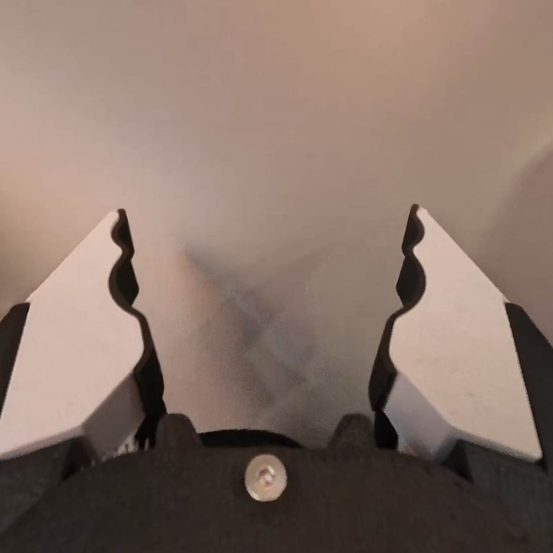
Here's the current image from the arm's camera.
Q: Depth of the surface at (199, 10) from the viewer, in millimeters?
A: 186 millimeters
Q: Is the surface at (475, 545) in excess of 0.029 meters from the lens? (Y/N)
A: Y
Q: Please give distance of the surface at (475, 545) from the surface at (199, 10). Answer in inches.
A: 9.7 inches
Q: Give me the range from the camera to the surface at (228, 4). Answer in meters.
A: 0.186 meters
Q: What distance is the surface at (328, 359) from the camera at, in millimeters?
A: 177 millimeters
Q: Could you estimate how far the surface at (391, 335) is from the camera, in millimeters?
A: 78 millimeters
